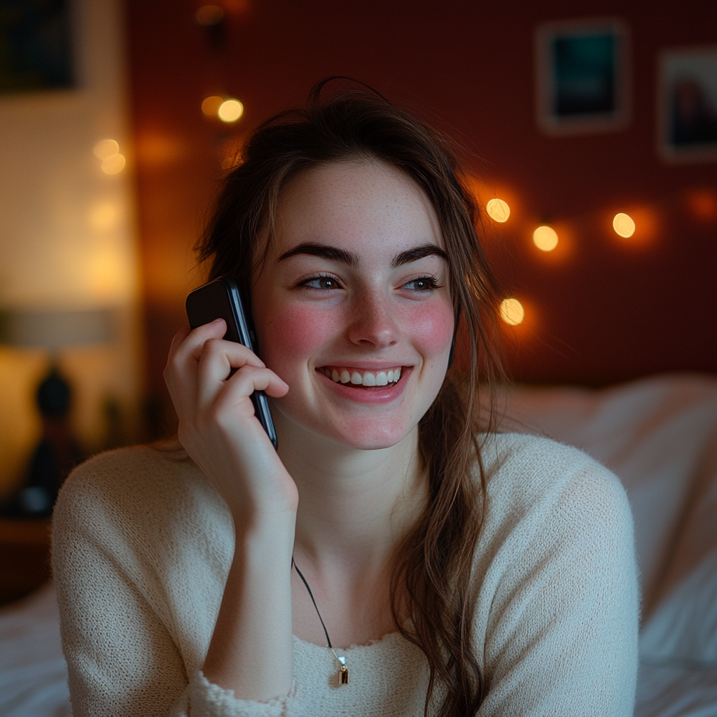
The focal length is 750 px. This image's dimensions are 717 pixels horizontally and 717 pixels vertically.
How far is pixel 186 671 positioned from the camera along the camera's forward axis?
3.46 ft

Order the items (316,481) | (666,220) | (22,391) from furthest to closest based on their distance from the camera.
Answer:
(22,391) > (666,220) > (316,481)

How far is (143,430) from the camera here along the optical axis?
3256 mm

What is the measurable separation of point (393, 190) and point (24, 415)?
261 cm

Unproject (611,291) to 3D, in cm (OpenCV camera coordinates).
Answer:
(88, -23, 260)

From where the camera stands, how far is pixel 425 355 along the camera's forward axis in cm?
107

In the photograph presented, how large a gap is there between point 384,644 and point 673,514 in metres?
1.03

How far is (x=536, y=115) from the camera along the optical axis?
8.68ft

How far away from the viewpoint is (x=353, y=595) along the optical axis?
1.15m

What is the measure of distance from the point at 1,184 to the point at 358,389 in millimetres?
2689

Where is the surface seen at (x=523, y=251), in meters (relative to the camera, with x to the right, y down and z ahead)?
(0.59, -0.38, 2.69)

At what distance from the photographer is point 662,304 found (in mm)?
2545

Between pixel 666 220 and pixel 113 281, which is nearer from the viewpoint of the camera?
pixel 666 220

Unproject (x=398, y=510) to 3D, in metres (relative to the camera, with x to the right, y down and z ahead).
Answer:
(0.06, 0.24, 1.19)

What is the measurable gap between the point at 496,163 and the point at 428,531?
6.15ft

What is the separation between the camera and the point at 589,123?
258 cm

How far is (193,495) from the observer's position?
117 centimetres

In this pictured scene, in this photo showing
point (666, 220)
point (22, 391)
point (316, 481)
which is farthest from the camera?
point (22, 391)

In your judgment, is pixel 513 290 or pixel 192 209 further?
pixel 192 209

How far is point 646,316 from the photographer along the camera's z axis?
257cm

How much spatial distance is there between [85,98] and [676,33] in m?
2.36

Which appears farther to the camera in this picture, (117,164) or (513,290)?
(117,164)

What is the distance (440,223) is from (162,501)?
1.98 ft
